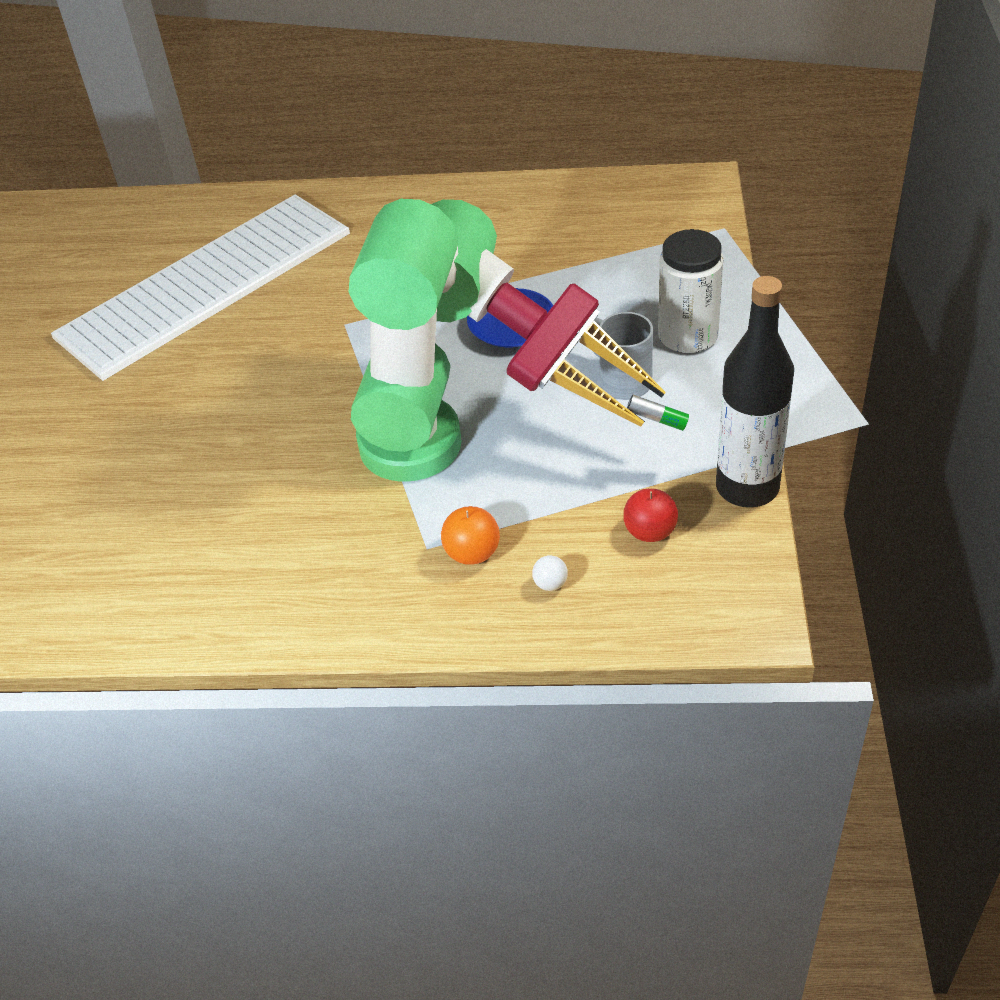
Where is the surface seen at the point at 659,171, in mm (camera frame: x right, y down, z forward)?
(244, -503, 2050)

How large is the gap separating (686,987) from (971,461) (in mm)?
758

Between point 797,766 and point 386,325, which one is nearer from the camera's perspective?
point 797,766

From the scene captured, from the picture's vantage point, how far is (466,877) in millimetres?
1435

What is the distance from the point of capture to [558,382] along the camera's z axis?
1.556 meters

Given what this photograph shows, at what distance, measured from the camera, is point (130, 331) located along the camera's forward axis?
6.076 feet

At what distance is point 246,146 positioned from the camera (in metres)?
3.709

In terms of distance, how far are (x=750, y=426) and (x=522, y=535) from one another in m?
0.294

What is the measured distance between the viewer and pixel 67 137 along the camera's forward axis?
3.806 metres

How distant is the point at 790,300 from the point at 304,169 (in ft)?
4.500

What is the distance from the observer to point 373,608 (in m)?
1.515

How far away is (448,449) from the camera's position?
5.366 ft

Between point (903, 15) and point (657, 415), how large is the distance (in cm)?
257.3

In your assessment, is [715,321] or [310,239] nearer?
[715,321]

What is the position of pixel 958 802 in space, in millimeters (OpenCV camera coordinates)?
(631, 416, 1843)

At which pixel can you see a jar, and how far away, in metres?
[690,290], 1.682 metres

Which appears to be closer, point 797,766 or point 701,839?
point 797,766

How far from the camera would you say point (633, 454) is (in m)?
1.649

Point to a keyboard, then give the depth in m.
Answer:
[198, 286], 1.913 m
